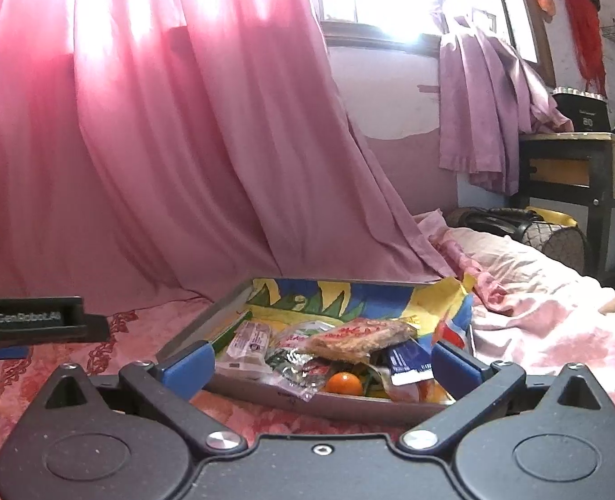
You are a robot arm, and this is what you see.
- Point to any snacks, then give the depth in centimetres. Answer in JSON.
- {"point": [358, 338], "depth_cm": 31}
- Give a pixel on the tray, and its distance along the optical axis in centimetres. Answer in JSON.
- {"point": [319, 402], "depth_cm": 28}
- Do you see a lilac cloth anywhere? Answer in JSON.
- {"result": true}
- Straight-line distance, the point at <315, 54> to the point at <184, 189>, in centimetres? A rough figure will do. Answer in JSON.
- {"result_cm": 37}
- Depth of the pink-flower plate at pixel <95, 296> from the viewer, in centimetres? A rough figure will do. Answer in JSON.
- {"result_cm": null}
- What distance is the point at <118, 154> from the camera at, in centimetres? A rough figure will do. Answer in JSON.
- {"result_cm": 55}
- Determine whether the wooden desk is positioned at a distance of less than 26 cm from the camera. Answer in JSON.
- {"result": false}
